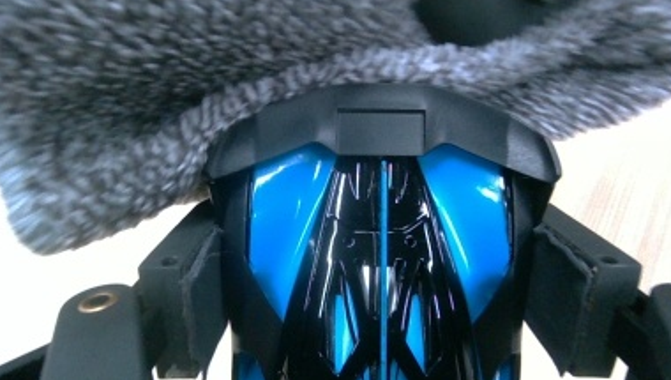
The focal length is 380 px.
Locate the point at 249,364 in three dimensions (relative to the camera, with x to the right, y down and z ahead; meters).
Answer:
(-0.017, 0.035, 0.077)

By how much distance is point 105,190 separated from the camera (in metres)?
0.08

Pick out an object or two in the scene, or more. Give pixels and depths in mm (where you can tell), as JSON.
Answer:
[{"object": "glossy blue toy", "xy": [382, 273], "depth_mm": 73}, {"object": "cloth", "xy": [135, 94]}]

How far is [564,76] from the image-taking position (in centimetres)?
7.4

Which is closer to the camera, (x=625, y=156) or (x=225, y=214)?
(x=225, y=214)

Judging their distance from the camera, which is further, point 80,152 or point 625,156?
point 625,156

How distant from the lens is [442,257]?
0.07m

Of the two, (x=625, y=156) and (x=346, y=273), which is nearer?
(x=346, y=273)

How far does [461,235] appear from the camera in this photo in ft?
0.24

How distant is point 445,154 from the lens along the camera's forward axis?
0.07 meters

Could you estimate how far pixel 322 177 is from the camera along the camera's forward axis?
0.243 ft

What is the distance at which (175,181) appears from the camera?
7.9cm

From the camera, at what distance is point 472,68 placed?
7.2 centimetres

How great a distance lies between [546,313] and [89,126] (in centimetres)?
9.6

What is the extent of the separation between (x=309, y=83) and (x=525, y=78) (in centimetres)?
4.1

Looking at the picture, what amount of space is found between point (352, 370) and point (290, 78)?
0.06 meters

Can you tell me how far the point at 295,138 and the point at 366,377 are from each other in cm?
4.9

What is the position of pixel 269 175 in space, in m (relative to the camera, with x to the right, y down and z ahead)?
(-0.013, -0.003, 0.074)
